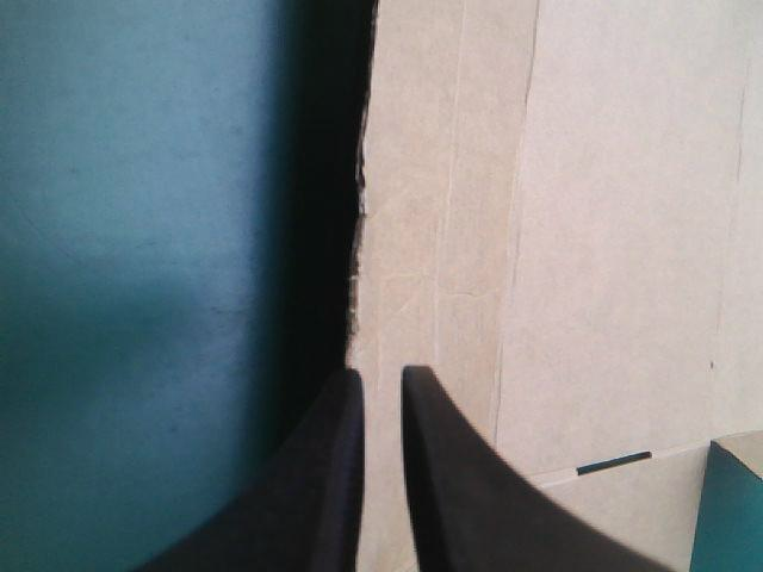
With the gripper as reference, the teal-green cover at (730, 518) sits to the right.
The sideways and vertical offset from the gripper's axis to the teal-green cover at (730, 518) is 191 mm right and 175 mm down.
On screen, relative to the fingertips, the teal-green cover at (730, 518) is lower.
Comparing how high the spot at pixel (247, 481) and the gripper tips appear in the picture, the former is lower.
